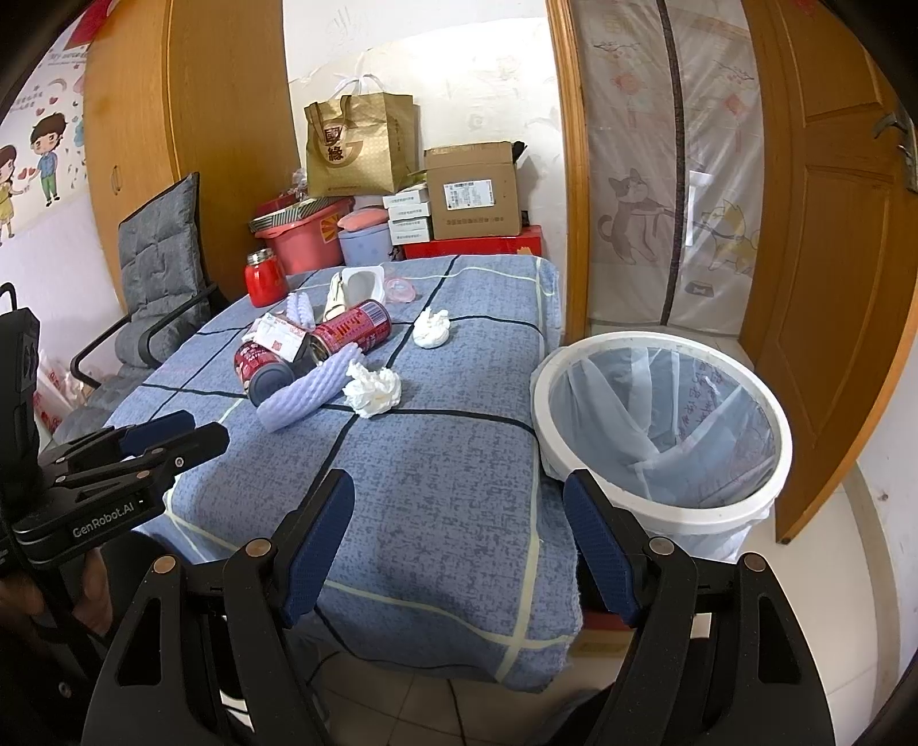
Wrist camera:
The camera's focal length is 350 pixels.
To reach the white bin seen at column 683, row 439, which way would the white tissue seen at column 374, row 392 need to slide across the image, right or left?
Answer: right
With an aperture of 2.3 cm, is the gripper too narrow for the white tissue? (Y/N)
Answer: Y
